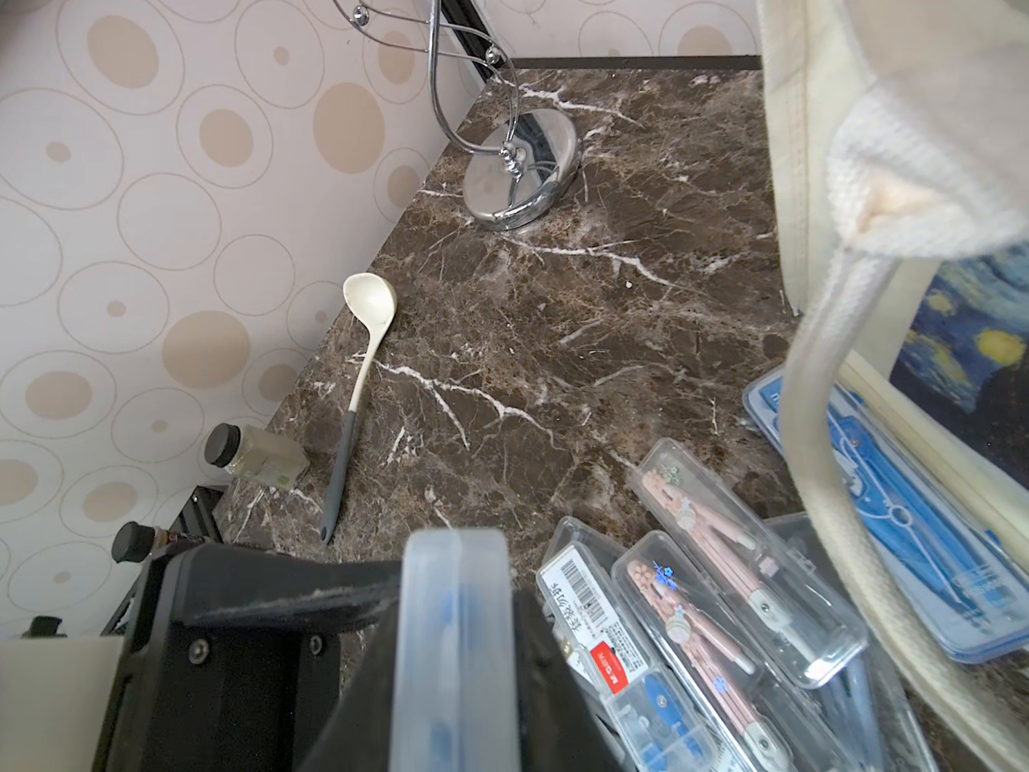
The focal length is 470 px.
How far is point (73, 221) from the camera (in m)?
0.482
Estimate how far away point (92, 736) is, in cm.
12.9
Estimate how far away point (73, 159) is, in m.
0.465
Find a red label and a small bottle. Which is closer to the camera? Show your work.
Red label: at (608, 663), depth ≈ 27.8 cm
Small bottle: at (265, 457), depth ≈ 51.1 cm
Compare the depths: 27.8 < 51.1
Closer to the camera: red label
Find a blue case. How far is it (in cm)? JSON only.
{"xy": [987, 611], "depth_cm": 22.0}
